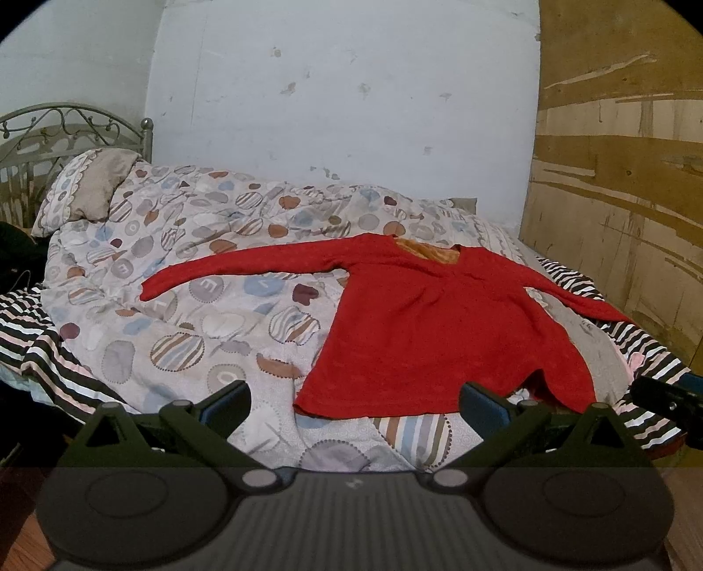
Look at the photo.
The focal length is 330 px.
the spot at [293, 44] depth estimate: 134.8 cm.
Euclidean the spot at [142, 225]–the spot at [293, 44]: 139.3 cm.
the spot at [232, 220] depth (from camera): 76.6 cm.
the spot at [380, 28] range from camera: 129.5 cm.
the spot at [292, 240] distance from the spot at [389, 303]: 36.1 cm.
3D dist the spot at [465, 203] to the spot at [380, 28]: 110.2 cm.
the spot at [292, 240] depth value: 75.2 cm.
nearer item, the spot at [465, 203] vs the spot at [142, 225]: The spot at [142, 225].
